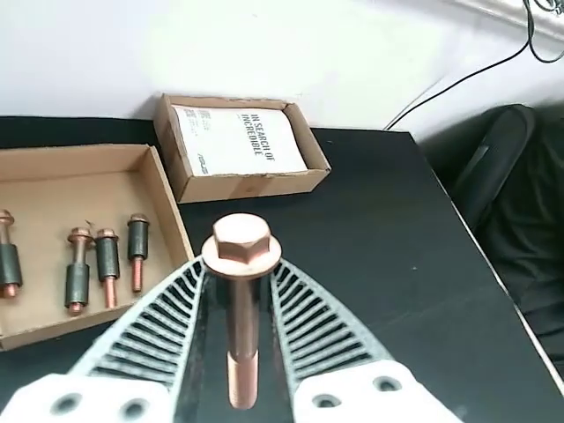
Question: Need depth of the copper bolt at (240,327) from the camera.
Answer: 12.9 cm

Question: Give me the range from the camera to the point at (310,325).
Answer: 9.7 cm

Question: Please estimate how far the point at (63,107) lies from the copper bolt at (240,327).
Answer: 39.3 cm

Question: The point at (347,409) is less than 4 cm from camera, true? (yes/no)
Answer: no

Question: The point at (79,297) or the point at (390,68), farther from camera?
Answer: the point at (390,68)

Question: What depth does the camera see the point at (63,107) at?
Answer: 42.7 cm

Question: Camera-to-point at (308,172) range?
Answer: 50.2 cm

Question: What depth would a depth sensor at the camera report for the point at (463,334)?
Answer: 55.7 cm

